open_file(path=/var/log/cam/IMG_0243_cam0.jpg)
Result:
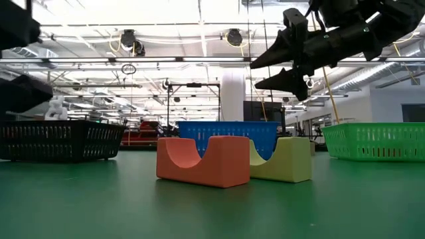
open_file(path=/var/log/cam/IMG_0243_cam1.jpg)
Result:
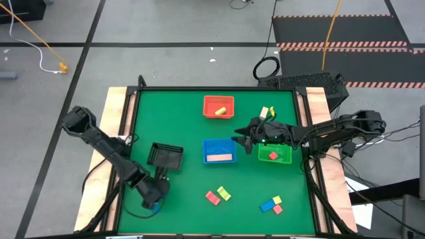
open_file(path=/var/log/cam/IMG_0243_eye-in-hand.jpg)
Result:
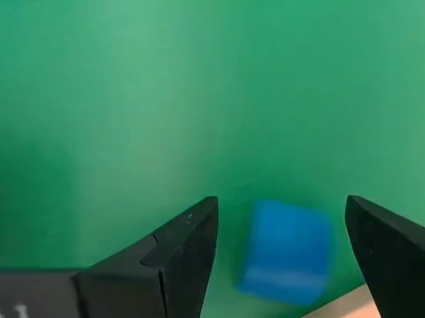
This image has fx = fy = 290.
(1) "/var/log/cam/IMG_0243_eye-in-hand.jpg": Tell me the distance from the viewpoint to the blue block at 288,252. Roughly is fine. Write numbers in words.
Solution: Twelve centimetres
